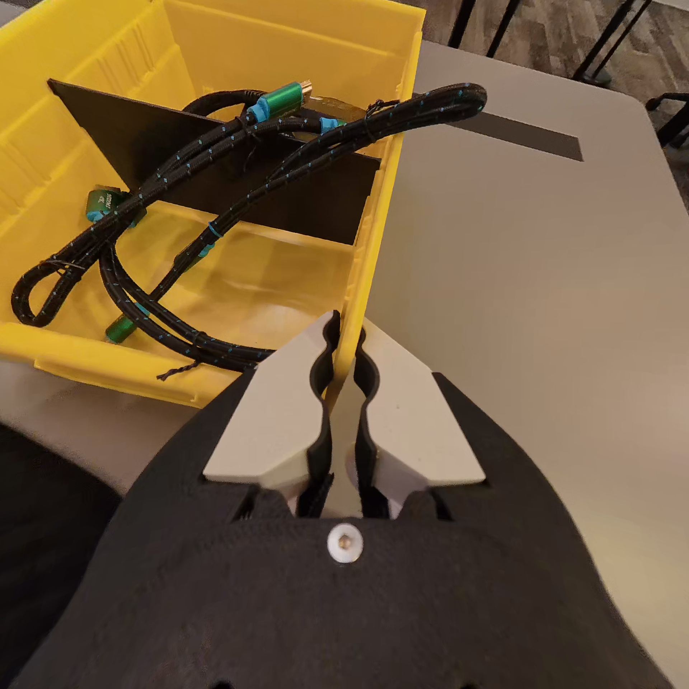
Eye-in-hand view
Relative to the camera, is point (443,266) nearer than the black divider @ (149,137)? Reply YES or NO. NO
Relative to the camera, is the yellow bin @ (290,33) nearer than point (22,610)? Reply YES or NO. NO
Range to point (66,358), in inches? 5.2 in from the camera.
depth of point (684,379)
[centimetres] I'd estimate 23.9 cm.
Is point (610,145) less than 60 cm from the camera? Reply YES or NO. YES
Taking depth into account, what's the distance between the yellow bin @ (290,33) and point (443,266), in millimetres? My estimate is 219 mm.
